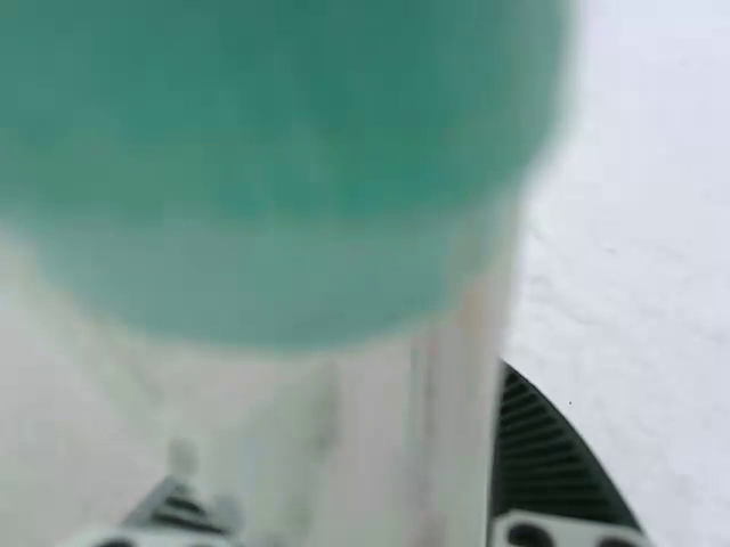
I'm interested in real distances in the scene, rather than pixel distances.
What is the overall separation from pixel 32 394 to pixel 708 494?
307mm

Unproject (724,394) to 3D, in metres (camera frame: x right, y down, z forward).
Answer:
(0.156, 0.051, 0.223)

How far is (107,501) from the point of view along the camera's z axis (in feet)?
0.737

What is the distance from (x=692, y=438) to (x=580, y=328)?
0.205ft

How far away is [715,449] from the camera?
21.1 centimetres

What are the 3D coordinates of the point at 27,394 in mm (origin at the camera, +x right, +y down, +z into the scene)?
(-169, 59, 259)

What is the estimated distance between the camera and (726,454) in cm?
20.9

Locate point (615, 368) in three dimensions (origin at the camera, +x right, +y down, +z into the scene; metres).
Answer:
(0.113, 0.041, 0.233)

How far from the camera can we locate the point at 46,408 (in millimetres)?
253

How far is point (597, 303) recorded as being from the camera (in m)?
0.251

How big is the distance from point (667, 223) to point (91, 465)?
30.8 cm

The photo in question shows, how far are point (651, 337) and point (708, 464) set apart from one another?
58mm

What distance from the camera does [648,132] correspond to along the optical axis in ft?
1.050

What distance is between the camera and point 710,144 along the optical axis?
311 mm

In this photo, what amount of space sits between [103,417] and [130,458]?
2.7 cm

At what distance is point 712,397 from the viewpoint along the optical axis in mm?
223

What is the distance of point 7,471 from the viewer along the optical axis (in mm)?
240

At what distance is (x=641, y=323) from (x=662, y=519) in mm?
87
